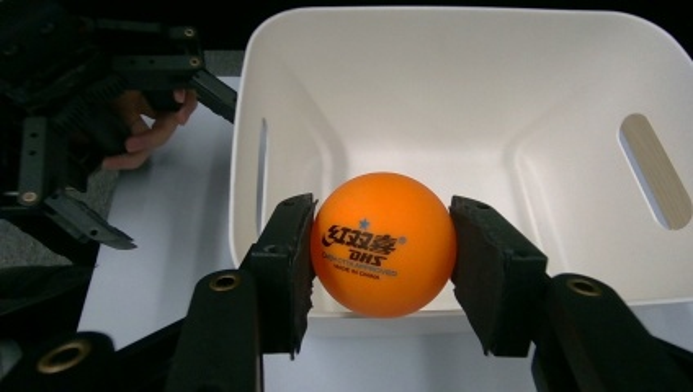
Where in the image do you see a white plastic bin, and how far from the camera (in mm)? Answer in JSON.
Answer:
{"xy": [491, 80], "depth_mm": 278}

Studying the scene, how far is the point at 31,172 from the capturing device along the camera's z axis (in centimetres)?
17.0

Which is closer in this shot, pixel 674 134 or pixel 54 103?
pixel 54 103

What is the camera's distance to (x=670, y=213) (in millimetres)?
236

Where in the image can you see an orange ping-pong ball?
(381,244)

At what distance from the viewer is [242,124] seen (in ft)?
0.584

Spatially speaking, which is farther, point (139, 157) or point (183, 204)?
point (183, 204)

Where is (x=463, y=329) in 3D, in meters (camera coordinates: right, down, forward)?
(0.089, 0.101, 0.267)

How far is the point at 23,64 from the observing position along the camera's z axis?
0.592 ft

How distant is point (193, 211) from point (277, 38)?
0.558 ft

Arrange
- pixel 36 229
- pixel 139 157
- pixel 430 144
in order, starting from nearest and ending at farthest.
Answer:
pixel 139 157
pixel 430 144
pixel 36 229

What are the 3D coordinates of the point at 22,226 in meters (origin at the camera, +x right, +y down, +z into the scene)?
(-0.366, 0.034, 0.398)

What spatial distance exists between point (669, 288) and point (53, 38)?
375 mm

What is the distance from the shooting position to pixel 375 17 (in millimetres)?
222

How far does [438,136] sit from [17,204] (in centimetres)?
30.1

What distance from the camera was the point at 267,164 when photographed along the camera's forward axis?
0.769ft

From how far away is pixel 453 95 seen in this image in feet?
0.948

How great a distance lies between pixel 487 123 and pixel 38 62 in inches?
12.57

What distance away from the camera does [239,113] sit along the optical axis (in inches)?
6.92
